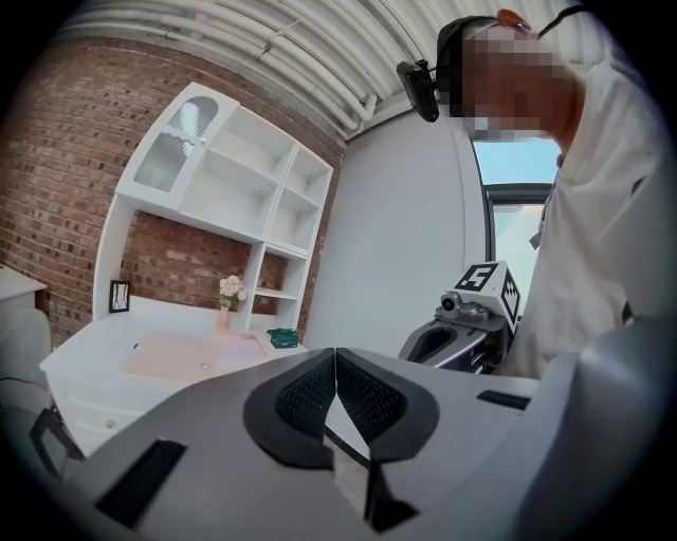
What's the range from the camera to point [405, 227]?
Approximately 91.1 cm
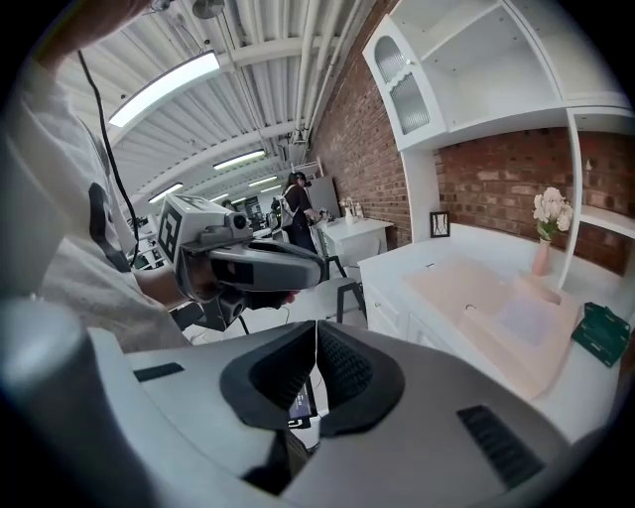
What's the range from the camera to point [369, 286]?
Approximately 66.2 cm
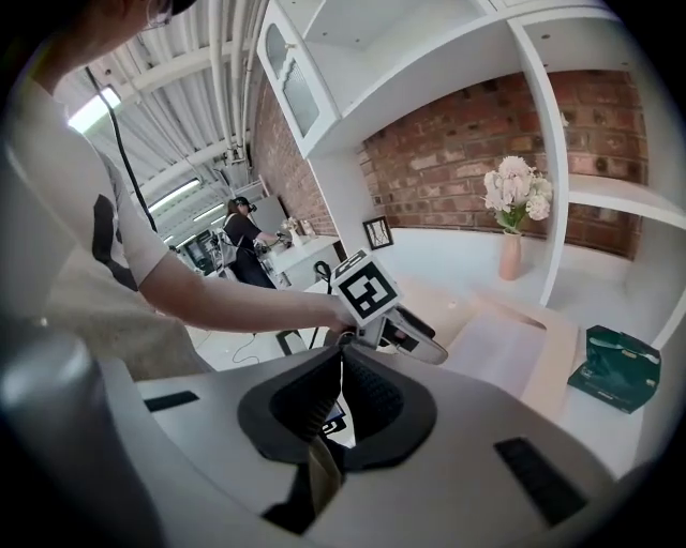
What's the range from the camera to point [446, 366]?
Approximately 23.4 cm
